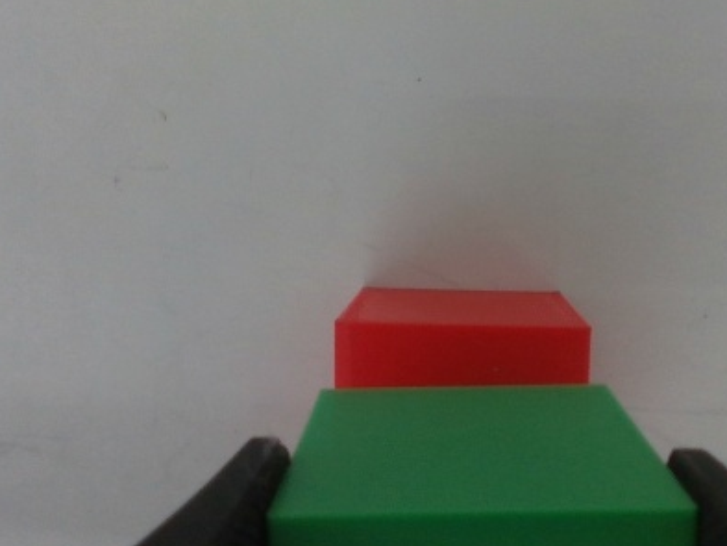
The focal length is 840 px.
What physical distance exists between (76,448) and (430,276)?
0.330 feet

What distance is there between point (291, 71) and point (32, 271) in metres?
0.08

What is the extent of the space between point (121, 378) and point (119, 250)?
0.03 m

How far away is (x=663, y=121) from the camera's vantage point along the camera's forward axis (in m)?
0.20

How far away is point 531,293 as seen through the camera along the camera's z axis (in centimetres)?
20.5

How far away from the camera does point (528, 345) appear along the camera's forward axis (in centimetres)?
17.5

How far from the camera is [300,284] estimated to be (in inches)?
8.27

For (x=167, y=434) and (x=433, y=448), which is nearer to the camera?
(x=433, y=448)

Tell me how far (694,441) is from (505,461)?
10.8cm

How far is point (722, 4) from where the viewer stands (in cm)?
19.3

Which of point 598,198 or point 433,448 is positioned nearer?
point 433,448

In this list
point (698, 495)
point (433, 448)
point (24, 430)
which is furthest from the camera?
point (24, 430)

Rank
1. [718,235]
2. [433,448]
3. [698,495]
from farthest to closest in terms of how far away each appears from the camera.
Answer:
[718,235] > [433,448] > [698,495]

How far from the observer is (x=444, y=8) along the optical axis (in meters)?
0.20

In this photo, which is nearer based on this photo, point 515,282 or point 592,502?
point 592,502

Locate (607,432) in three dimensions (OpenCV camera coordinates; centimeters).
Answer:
(3.9, 2.6, 13.2)

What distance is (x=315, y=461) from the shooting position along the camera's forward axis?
0.12 m

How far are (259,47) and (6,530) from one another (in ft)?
0.46

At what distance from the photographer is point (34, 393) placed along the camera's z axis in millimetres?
220

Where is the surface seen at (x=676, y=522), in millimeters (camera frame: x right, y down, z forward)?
(39, 31, 101)

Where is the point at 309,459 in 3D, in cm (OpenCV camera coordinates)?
(-0.8, 2.7, 12.2)

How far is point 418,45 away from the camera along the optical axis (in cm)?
20.0
